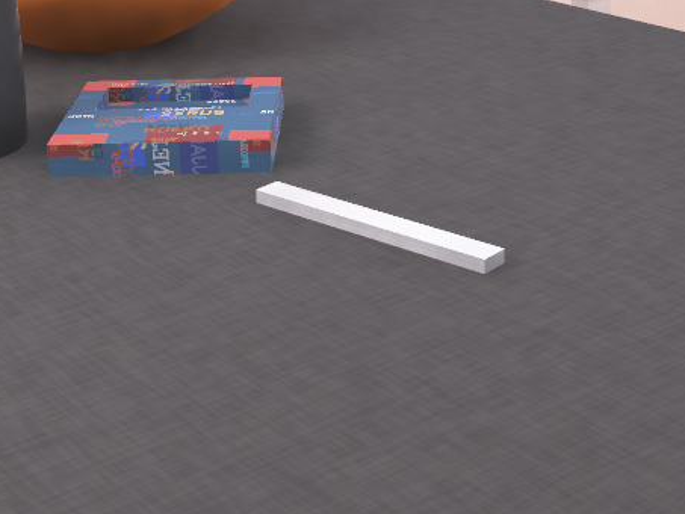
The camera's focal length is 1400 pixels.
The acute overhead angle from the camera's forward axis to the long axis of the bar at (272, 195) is 47 degrees.
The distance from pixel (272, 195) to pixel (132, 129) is 2.4 inches.
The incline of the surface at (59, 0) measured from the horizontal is 60 degrees.
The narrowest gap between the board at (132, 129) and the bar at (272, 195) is 0.7 inches.
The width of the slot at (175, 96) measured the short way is 1.0 inches.
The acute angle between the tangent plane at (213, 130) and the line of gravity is 90 degrees.
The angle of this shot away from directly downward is 66 degrees.
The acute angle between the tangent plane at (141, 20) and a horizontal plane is 39 degrees.
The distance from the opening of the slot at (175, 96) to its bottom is 0.2 inches.
